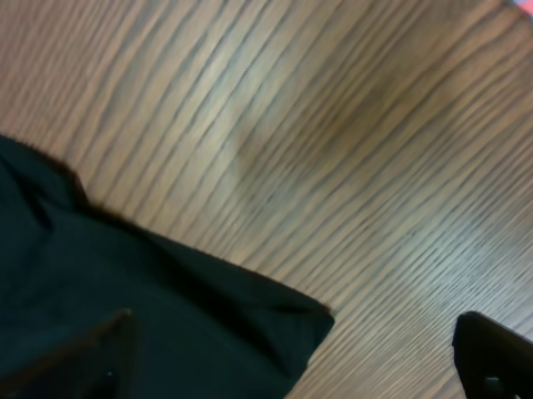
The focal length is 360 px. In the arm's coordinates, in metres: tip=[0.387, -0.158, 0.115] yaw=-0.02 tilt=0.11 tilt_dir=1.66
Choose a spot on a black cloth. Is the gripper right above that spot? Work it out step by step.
Black cloth: at (51, 265)
Where the gripper would land: (300, 192)
Error right in the picture: about -0.155 m
Error up in the picture: about -0.047 m
Picture right, in the arm's axes = (cos(yaw), sin(yaw)) = (cos(-0.02), sin(-0.02)) = (1.000, -0.020)
Picture up, in the arm's axes = (-sin(yaw), cos(yaw)) = (0.020, 1.000)
Move = error right * picture right + error up * picture up = -0.155 * (1.000, -0.020) + (-0.047) * (0.020, 1.000) = (-0.156, -0.044) m
Goal = tip + move = (0.387, -0.158) + (-0.156, -0.044) = (0.231, -0.202) m
Length of the move = sqrt((-0.156)^2 + (-0.044)^2) = 0.162 m
Lined up (within 0.02 m)? 0.162 >= 0.02, so no
